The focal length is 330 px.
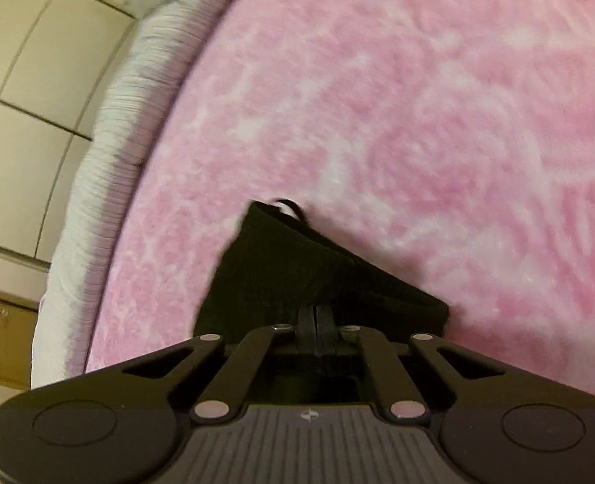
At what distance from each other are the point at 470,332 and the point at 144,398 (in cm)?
15.4

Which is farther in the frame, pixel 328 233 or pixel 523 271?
pixel 328 233

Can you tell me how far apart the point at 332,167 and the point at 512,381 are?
0.741 ft

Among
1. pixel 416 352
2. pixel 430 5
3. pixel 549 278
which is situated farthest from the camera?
pixel 430 5

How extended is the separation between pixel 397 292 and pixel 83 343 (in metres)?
0.983

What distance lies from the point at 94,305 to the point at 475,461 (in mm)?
986

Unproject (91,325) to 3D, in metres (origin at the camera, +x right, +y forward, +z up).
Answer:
(-0.605, 0.806, -0.244)

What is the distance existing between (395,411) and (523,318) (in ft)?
0.389

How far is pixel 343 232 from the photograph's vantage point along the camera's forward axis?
0.777 feet

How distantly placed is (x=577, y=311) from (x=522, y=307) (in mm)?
30

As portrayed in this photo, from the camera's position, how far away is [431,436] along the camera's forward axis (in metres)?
0.049

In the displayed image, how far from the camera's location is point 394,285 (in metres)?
0.164

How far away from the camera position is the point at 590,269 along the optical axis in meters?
0.109

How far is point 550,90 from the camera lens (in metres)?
0.138

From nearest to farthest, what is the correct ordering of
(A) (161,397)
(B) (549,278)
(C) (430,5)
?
(A) (161,397) < (B) (549,278) < (C) (430,5)

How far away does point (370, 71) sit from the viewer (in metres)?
0.261

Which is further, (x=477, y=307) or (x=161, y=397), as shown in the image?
(x=477, y=307)

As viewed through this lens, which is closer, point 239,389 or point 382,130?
point 239,389

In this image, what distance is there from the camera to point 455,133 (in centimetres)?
18.4

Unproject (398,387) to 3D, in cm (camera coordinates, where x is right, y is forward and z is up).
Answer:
(2.2, 6.5, -3.2)

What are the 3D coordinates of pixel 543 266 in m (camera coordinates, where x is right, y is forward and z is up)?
(0.120, 0.129, -0.013)

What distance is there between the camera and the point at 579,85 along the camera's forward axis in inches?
4.88

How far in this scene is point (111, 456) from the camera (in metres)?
0.040
